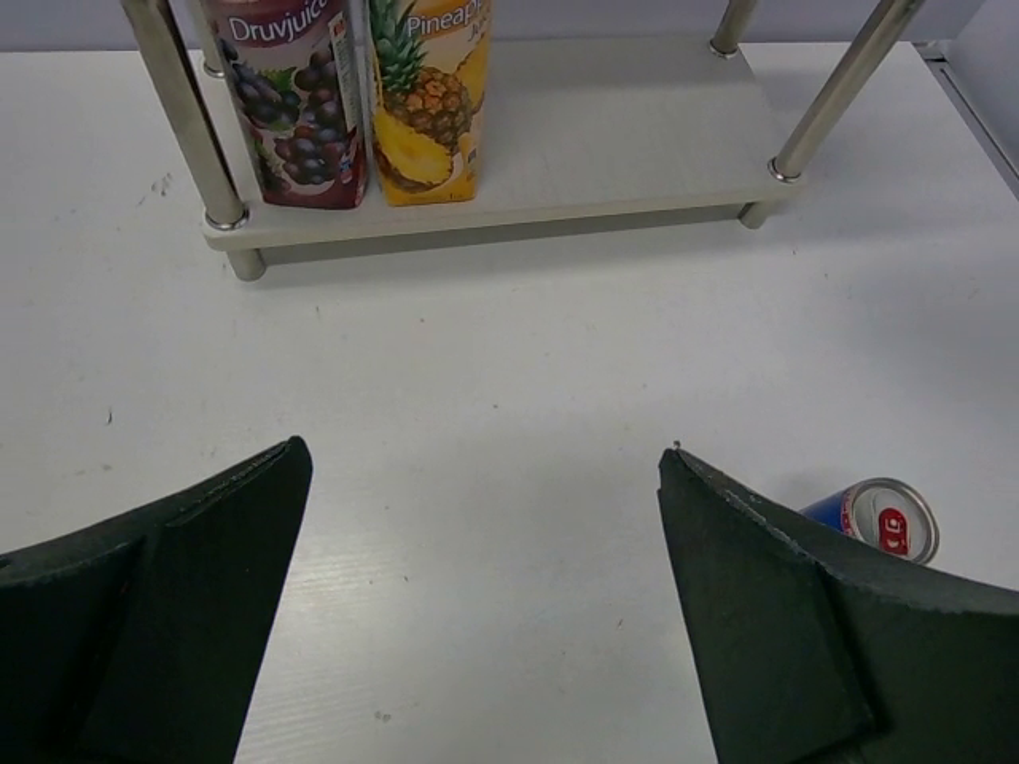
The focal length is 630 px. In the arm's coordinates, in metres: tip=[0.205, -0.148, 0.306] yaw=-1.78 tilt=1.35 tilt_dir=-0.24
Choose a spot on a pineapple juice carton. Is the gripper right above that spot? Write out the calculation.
Pineapple juice carton: at (425, 46)
Where the gripper would land: (430, 611)
Gap right in the picture ≈ -0.031 m
Gap up in the picture ≈ 0.275 m
Picture right, in the arm's axes = (cos(yaw), sin(yaw)) = (cos(-1.78), sin(-1.78)) = (-0.208, -0.978)
Picture up, in the arm's axes = (-sin(yaw), cos(yaw)) = (0.978, -0.208)
Move = gap right × picture right + gap up × picture up = -0.031 × (-0.208, -0.978) + 0.275 × (0.978, -0.208) = (0.275, -0.027) m
Target = tip + move = (0.205, -0.148) + (0.275, -0.027) = (0.480, -0.175) m
Distance to move = √(0.275² + (-0.027)²) = 0.276 m
Lined up (within 0.02 m)? 0.276 ≥ 0.02, so no
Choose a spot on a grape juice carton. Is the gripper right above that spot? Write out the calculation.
Grape juice carton: at (288, 48)
Where the gripper would land: (430, 611)
Gap right in the picture ≈ -0.103 m
Gap up in the picture ≈ 0.257 m
Picture right, in the arm's axes = (cos(yaw), sin(yaw)) = (cos(-1.78), sin(-1.78)) = (-0.208, -0.978)
Picture up, in the arm's axes = (-sin(yaw), cos(yaw)) = (0.978, -0.208)
Move = gap right × picture right + gap up × picture up = -0.103 × (-0.208, -0.978) + 0.257 × (0.978, -0.208) = (0.273, 0.047) m
Target = tip + move = (0.205, -0.148) + (0.273, 0.047) = (0.478, -0.101) m
Distance to move = √(0.273² + 0.047²) = 0.277 m
Lined up (within 0.02 m)? 0.277 ≥ 0.02, so no
